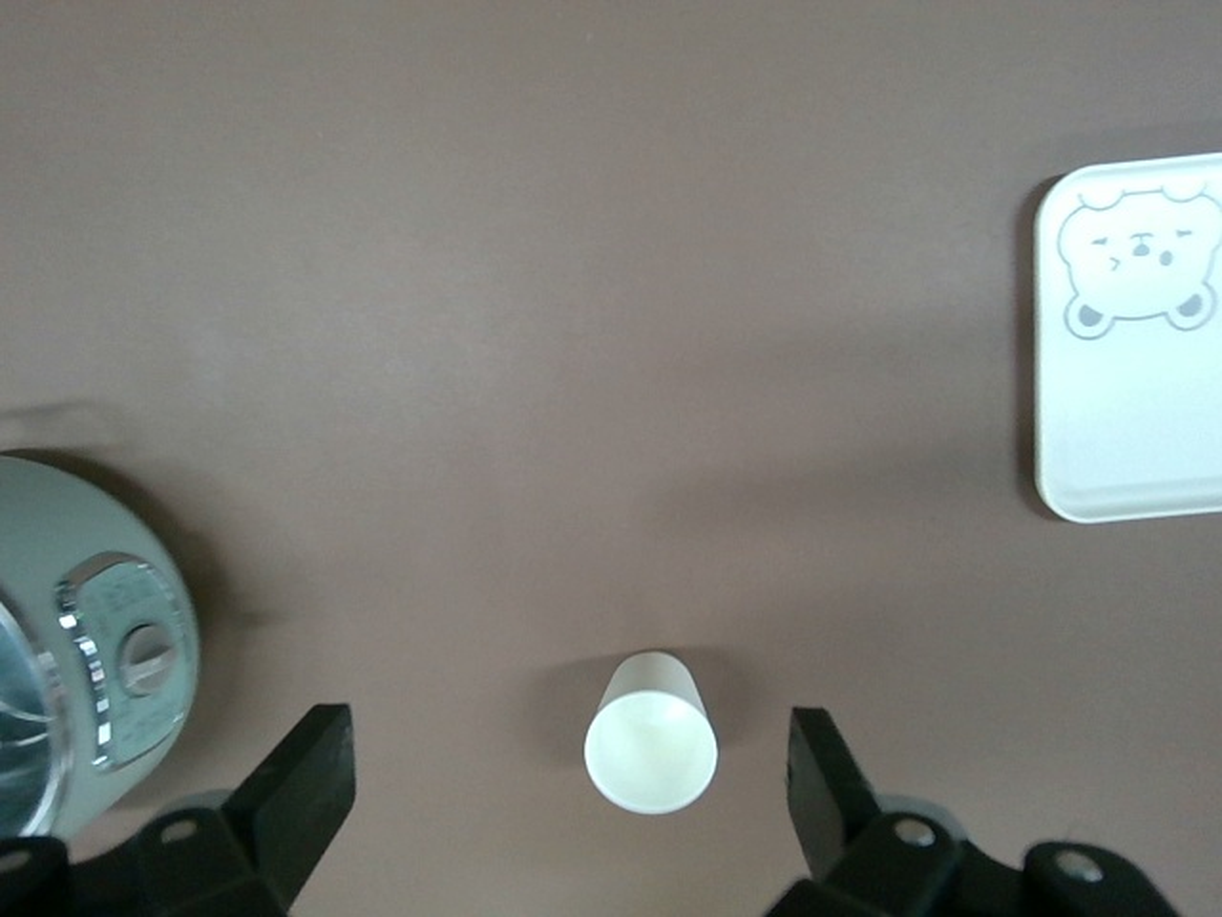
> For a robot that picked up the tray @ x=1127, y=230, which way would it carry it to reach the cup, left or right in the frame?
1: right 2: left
2
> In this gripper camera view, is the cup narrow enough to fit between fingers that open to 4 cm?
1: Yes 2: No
2
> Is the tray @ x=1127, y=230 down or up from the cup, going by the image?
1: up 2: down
1
